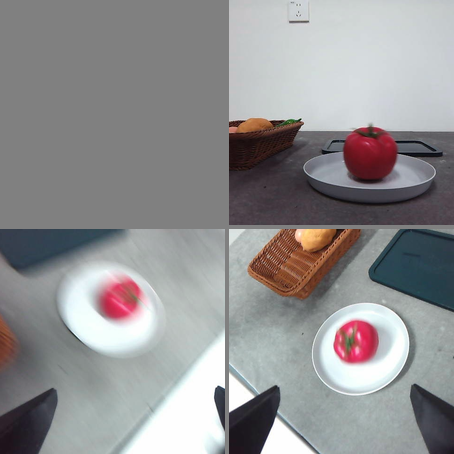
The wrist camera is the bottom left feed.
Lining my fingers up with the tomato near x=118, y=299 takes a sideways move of 1.3 inches to the left.
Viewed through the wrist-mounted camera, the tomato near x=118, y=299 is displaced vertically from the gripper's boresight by 0.4 inches up.
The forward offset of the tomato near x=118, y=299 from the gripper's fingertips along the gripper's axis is 10.4 inches.
